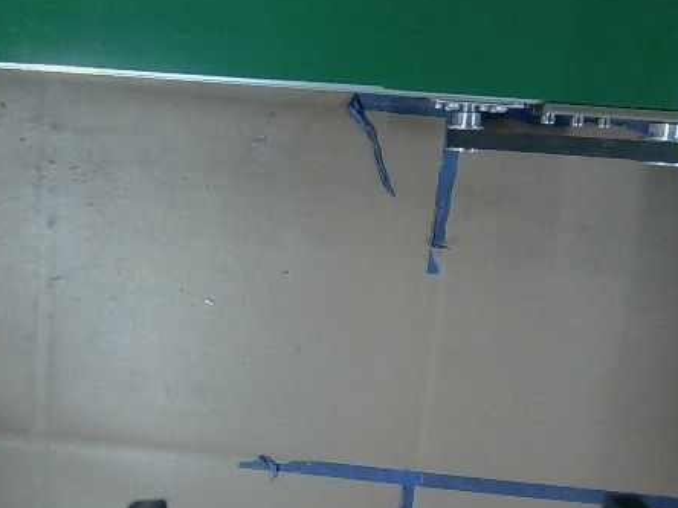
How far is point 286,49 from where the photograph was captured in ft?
1.175

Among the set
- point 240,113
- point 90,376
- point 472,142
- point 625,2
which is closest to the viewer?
point 625,2

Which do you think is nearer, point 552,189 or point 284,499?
point 552,189

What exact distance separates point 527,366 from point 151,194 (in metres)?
0.262

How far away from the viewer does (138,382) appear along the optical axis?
1.518 ft

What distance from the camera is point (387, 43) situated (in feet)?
1.171

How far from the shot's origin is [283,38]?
14.07 inches

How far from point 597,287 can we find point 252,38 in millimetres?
258

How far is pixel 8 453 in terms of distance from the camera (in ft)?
1.551

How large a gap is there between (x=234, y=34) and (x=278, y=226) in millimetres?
129

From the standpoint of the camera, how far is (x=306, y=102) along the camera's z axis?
0.432 metres

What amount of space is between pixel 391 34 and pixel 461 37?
3.5 centimetres

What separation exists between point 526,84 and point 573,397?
0.211m

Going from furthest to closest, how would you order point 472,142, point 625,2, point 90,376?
point 90,376, point 472,142, point 625,2

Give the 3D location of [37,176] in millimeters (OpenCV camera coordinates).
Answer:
(-189, -49, 443)

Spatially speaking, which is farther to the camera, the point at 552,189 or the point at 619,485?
the point at 619,485

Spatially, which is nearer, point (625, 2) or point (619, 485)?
point (625, 2)

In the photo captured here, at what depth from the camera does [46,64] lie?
36.0 cm

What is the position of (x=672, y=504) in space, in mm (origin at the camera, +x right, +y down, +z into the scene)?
(219, 164, 467)

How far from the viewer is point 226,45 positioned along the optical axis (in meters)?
0.358

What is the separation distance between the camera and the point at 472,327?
45.2 centimetres

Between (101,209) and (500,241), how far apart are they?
0.250 metres

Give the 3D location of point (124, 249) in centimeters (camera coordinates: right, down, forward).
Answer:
(-13.6, -0.3, 44.9)
